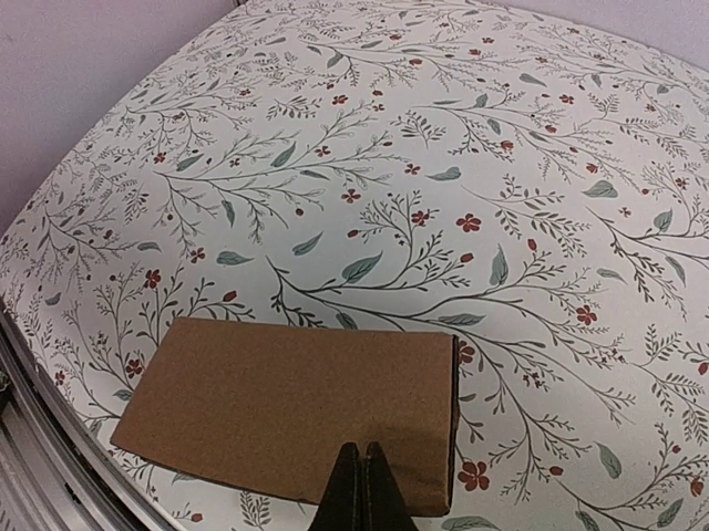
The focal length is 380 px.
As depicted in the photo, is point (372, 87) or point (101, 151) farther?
point (101, 151)

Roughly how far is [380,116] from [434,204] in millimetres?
119

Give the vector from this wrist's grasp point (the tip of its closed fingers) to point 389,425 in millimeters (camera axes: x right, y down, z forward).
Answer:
(8, -6, 10)

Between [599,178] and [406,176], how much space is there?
166 millimetres

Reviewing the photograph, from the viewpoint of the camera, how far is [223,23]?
1.869 ft

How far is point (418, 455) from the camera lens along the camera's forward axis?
0.096m

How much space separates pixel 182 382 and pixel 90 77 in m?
0.607

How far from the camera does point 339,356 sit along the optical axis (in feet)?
0.394

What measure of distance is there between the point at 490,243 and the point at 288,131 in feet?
0.721

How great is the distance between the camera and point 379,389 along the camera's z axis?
0.364ft

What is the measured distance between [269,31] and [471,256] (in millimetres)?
484

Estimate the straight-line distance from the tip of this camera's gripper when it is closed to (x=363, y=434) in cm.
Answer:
0.9

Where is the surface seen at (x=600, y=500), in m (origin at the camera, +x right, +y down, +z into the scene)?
(0.140, 0.135, 0.154)

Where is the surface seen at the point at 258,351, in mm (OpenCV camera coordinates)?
(-33, 30, 125)

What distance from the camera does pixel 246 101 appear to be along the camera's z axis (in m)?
0.394

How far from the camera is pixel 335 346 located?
0.123m

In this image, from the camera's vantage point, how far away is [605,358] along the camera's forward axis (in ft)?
0.642

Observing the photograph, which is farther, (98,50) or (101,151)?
(98,50)

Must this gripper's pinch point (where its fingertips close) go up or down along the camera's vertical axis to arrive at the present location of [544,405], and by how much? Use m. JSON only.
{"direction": "down", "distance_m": 0.030}

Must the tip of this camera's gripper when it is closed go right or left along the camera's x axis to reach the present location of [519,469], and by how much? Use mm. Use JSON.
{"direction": "right", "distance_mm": 89}

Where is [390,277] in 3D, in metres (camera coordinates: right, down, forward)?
(0.023, 0.009, 0.251)

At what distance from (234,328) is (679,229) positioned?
1.067 feet

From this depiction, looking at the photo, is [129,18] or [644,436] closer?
[644,436]

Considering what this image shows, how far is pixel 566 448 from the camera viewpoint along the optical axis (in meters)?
0.175

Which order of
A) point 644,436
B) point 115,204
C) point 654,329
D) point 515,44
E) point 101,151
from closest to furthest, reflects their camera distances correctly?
1. point 644,436
2. point 654,329
3. point 115,204
4. point 515,44
5. point 101,151

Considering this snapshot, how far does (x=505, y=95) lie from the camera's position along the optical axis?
33.2cm

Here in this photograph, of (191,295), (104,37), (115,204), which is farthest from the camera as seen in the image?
(104,37)
